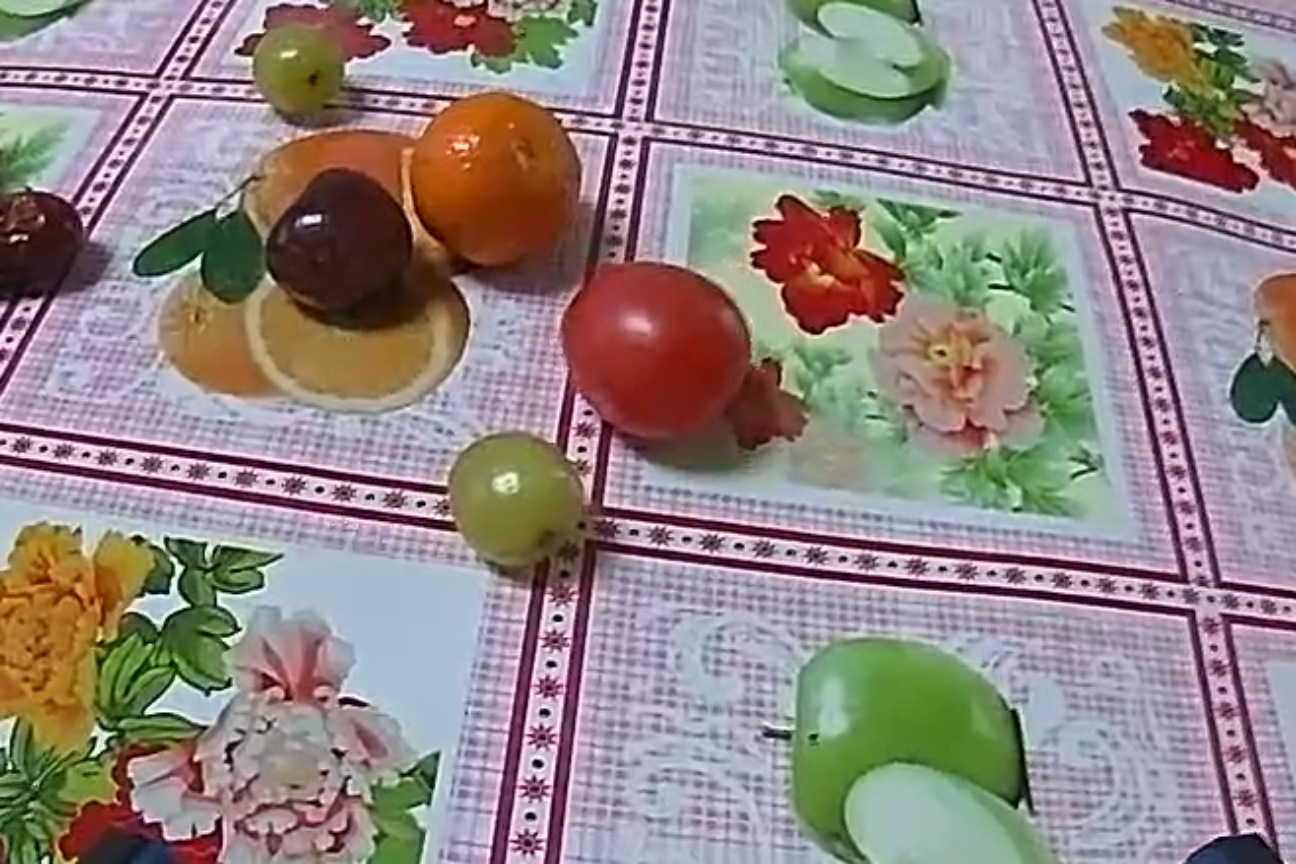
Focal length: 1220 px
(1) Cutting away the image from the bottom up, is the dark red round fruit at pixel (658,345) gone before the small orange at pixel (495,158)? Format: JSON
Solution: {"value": "yes"}
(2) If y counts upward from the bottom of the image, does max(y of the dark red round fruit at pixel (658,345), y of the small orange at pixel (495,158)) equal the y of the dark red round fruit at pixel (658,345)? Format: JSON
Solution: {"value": "no"}
